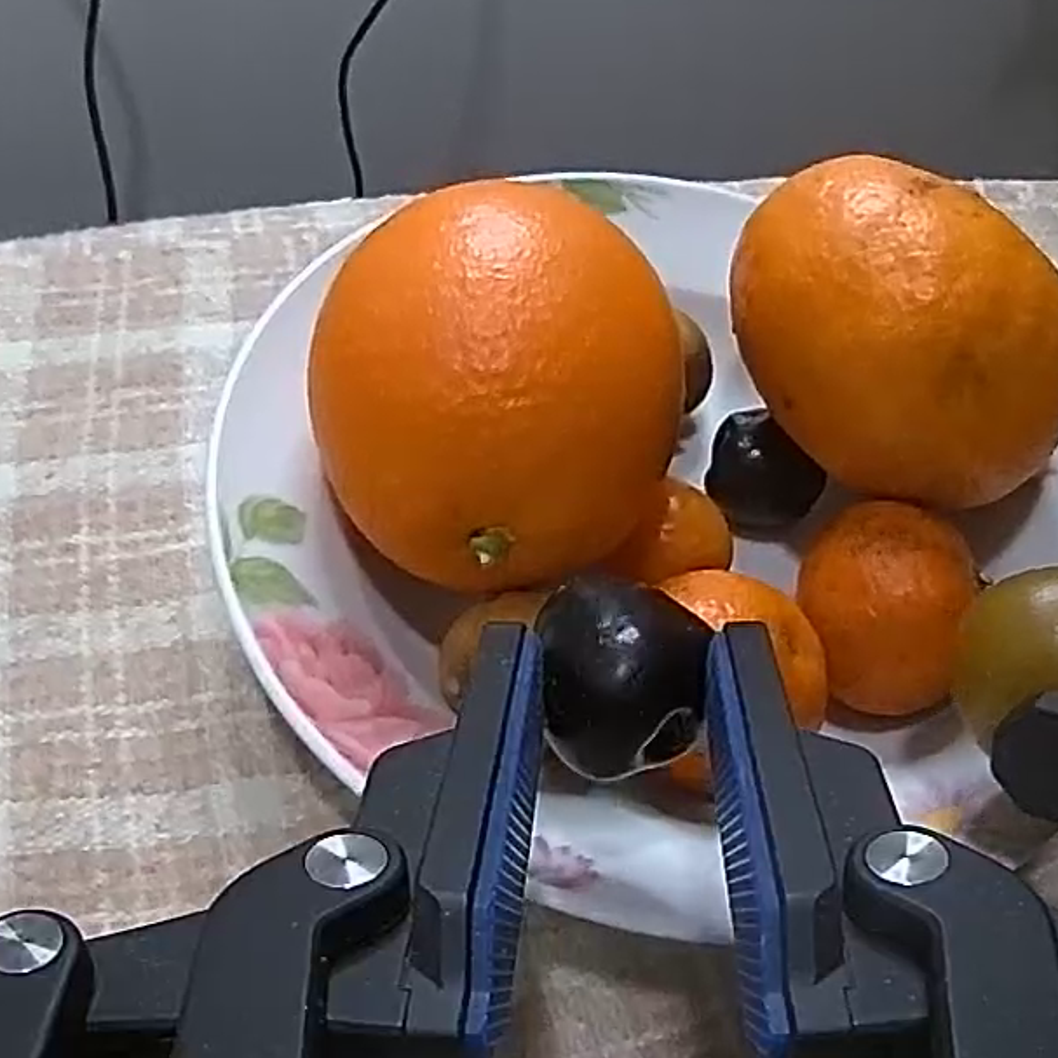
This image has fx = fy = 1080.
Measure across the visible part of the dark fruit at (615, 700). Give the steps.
True size: about 2.5 cm
Edges: (607, 785), (628, 582)
Size in pixels = sqrt((628 - 607)^2 + (785 - 582)^2) = 204 px
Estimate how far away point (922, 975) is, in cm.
7.0
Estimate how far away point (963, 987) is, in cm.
6.3
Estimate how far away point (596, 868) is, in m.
0.139
